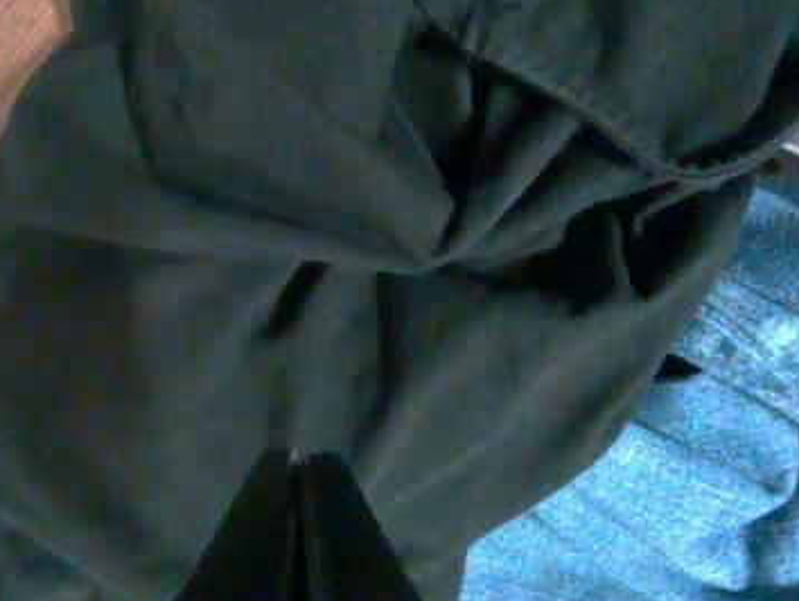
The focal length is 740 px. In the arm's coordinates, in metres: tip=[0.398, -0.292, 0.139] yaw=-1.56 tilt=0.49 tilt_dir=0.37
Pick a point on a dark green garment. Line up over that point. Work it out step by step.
Dark green garment: pixel (341, 220)
Going straight down, the gripper lands at: (363, 371)
Error right in the image ≈ -0.004 m
Error up in the image ≈ 0.037 m
Image right, in the arm's axes = (cos(yaw), sin(yaw)) = (cos(-1.56), sin(-1.56)) = (0.011, -1.000)
Image up, in the arm's axes = (-sin(yaw), cos(yaw)) = (1.000, 0.011)
Move = error right × image right + error up × image up = -0.004 × (0.011, -1.000) + 0.037 × (1.000, 0.011) = (0.037, 0.004) m
New position = tip + move = (0.398, -0.292) + (0.037, 0.004) = (0.435, -0.288) m
Length of the move = √(0.037² + 0.004²) = 0.037 m
Lined up before the move (within 0.02 m)? 0.037 ≥ 0.02, so no
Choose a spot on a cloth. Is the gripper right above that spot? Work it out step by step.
Cloth: pixel (793, 500)
Going straight down, the gripper lands at: (363, 371)
Error right in the image ≈ 0.116 m
Error up in the image ≈ -0.038 m
Image right, in the arm's axes = (cos(yaw), sin(yaw)) = (cos(-1.56), sin(-1.56)) = (0.011, -1.000)
Image up, in the arm's axes = (-sin(yaw), cos(yaw)) = (1.000, 0.011)
Move = error right × image right + error up × image up = 0.116 × (0.011, -1.000) + (-0.038) × (1.000, 0.011) = (-0.037, -0.116) m
New position = tip + move = (0.398, -0.292) + (-0.037, -0.116) = (0.361, -0.408) m
Length of the move = √((-0.037)² + (-0.116)²) = 0.122 m
Lined up (within 0.02 m)? 0.122 ≥ 0.02, so no
